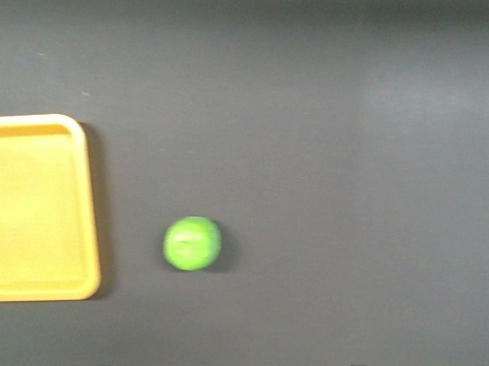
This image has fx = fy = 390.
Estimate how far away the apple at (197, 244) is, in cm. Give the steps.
True size ≈ 8.2 cm
Edge pixels: (163, 244), (222, 244)
Size in the image = 222 - 163 = 59 px
Depth = focal length · true size / size in the image = 390 · 8.2 / 59 = 54.2 cm
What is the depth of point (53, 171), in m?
0.582
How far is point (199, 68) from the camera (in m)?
0.550
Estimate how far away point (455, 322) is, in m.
0.585
